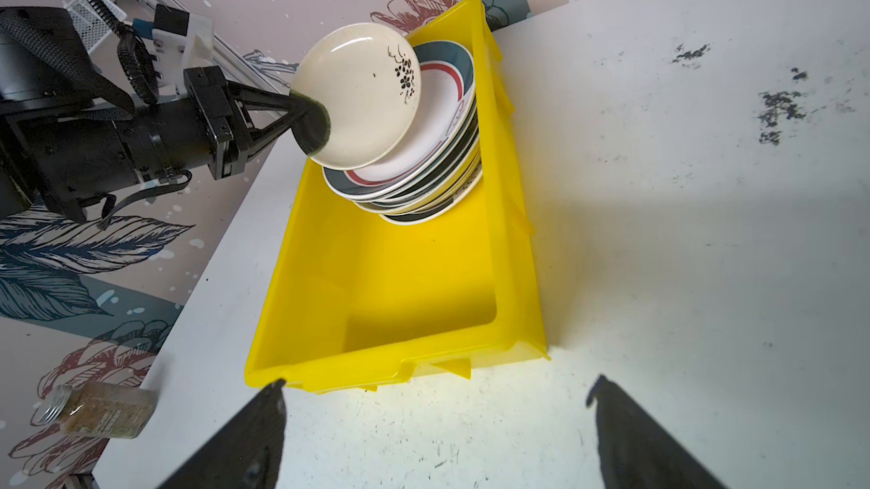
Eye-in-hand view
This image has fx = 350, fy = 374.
**Question:** Quick one: depth of the plastic bin at pixel [376, 304]?
**Answer:** approximately 14.8 inches

**Question:** My camera shows the cream floral plate at pixel [360, 92]; should I move up or down in this frame to point straight at it?
**Answer:** up

**Question:** how far in front of the tool tip is the cream floral plate at pixel [360, 92], along the approach
**Answer:** approximately 13.1 inches

